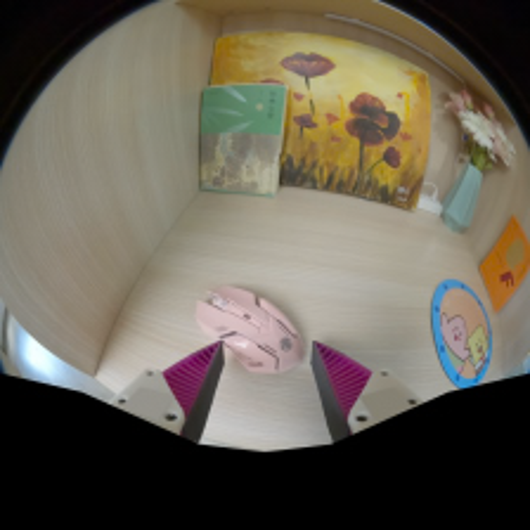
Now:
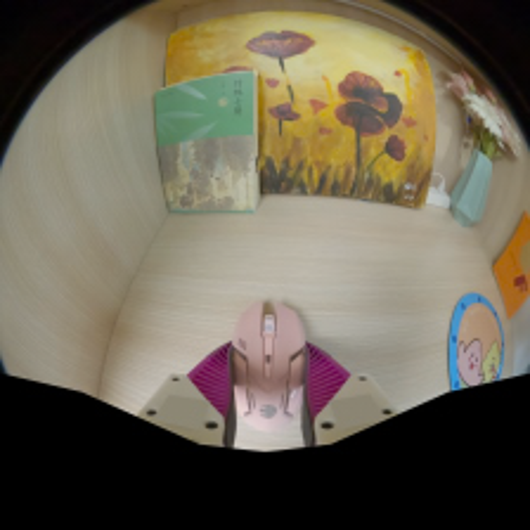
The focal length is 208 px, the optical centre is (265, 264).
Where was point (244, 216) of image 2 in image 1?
[265, 199]
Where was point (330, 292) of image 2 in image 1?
[330, 255]
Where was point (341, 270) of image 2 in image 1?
[340, 243]
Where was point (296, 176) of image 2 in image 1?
[310, 172]
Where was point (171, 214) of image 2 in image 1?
[202, 191]
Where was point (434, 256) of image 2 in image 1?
[420, 246]
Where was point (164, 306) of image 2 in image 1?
[195, 254]
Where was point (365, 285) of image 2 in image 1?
[358, 255]
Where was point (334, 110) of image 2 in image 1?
[344, 123]
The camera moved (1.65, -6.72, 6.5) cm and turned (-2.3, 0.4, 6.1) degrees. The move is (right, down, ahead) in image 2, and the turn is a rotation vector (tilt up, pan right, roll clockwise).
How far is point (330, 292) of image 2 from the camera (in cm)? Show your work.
In image 1: (330, 255)
Lens distortion: small
Corrected for the turn = (330, 255) rotated by (2.3, -0.4, -6.1) degrees = (327, 240)
Shift in y = 240 - 292 = -52 px
Pixels from centre = 240 - 264 = -24 px
Depth = (focal length × move down - pixels from centre × move ahead) / shift = (208 × (-6.72) - (-24) × 6.5) / (-52) = (-1397.76 - (-156)) / (-52) = -1241.76 / (-52) = 23.9 cm
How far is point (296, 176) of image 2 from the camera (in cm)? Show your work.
In image 1: (310, 172)
Lens distortion: too large to triangulate
Depth by eye ≈ 32.7 cm
